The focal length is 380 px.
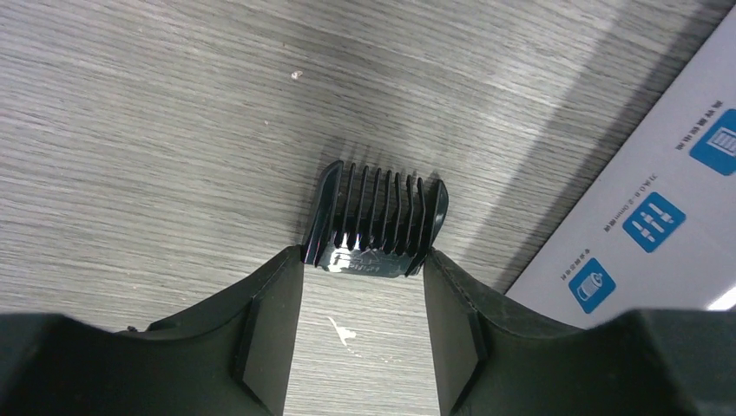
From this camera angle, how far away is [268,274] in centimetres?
10.9

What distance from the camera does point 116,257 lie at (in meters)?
0.15

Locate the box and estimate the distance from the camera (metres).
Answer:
(647,147), 0.127 metres

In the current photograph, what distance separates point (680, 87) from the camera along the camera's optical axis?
0.12 m

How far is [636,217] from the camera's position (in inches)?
4.87

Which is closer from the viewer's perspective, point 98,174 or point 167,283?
point 98,174

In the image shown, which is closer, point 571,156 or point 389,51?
point 389,51

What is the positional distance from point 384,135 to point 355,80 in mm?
21

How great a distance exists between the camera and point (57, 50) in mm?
106

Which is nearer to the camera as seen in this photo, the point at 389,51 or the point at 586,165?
the point at 389,51

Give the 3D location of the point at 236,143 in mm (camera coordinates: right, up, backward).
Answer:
(-44, 22, -126)

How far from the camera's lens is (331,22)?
10.8 centimetres

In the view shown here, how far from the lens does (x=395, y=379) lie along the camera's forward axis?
8.52 inches

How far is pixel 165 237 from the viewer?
146 mm

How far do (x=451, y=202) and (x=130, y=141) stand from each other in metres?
0.12

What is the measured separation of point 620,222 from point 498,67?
0.07 meters

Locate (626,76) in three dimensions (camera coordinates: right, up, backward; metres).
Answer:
(0.086, 0.044, -0.124)

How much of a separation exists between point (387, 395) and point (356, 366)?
3.8 cm
